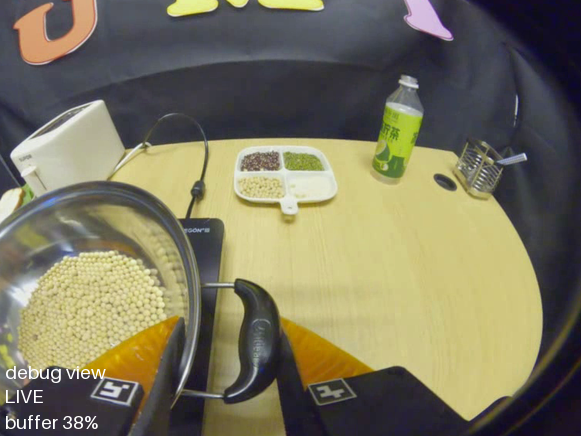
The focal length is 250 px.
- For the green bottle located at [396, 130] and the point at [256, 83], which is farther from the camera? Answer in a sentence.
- Of the green bottle located at [396, 130] and the point at [256, 83], the one farther from the camera is the point at [256, 83].
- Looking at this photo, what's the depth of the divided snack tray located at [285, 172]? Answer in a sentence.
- The distance between the lens and the divided snack tray located at [285, 172] is 39.4cm.
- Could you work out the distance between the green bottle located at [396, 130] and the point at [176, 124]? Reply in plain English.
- Straight-line distance, the green bottle located at [396, 130] to the point at [176, 124]: 48.8cm.
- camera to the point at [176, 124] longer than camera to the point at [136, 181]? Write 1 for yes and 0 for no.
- 1
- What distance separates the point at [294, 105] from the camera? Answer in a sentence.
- Judging by eye, the point at [294, 105] is 56.1cm from the camera.
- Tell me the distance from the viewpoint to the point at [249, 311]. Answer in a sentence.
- The distance from the camera to the point at [249, 311] comes out to 11.8cm.
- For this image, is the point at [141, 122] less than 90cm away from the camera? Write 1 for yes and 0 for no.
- 1
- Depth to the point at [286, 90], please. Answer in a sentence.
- Seen from the camera, the point at [286, 90] lies at a depth of 52.6cm.
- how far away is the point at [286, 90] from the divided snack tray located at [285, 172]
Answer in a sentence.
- The distance separating the divided snack tray located at [285, 172] and the point at [286, 90] is roughly 29.5cm.
